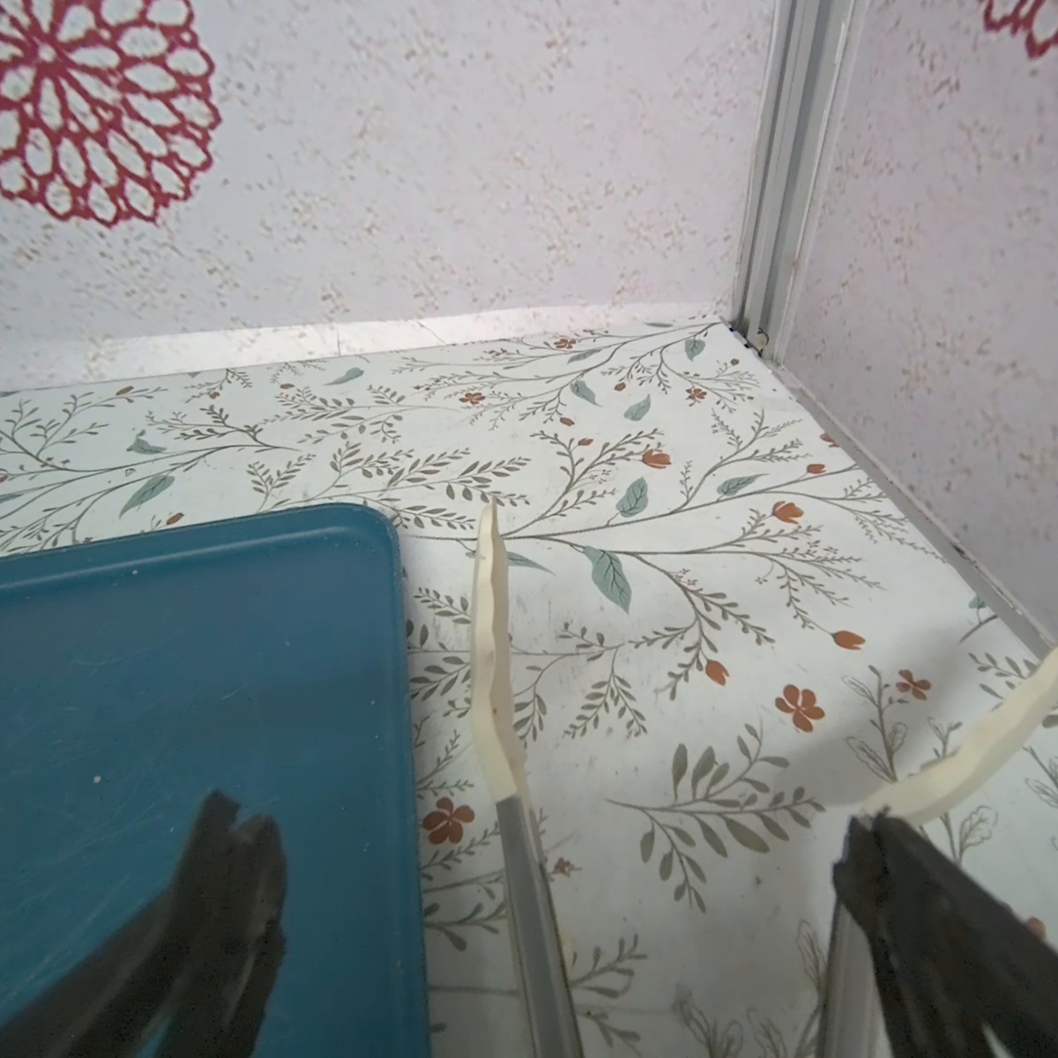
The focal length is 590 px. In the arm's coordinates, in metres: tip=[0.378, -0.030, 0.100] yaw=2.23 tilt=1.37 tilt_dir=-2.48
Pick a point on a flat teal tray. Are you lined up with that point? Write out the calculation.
Flat teal tray: at (59, 733)
Going straight down, the gripper lands at: (584, 1023)
Gap right in the picture: about -0.177 m
Gap up in the picture: about 0.074 m
Picture right, in the arm's axes = (cos(yaw), sin(yaw)) = (cos(2.23), sin(2.23)) = (-0.612, 0.790)
Picture up, in the arm's axes = (-sin(yaw), cos(yaw)) = (-0.790, -0.612)
Move = gap right * picture right + gap up * picture up = -0.177 * (-0.612, 0.790) + 0.074 * (-0.790, -0.612) = (0.050, -0.185) m
New position = tip + move = (0.378, -0.030) + (0.050, -0.185) = (0.428, -0.215) m
Length of the move = sqrt(0.050^2 + (-0.185)^2) = 0.192 m
Lined up (within 0.02 m)? 0.192 >= 0.02, so no
